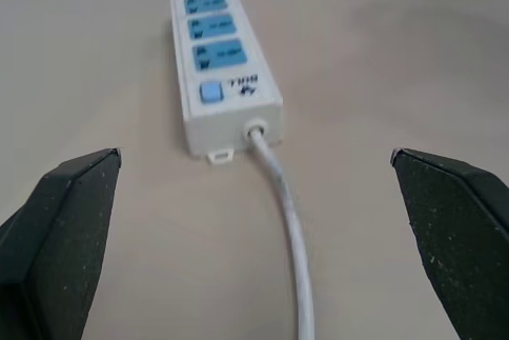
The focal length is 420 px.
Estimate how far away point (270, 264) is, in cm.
18.9
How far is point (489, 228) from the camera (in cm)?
6.7
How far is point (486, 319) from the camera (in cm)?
6.8
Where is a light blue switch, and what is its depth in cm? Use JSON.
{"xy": [209, 88], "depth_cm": 23.5}
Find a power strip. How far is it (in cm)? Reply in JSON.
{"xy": [230, 97], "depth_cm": 23.2}
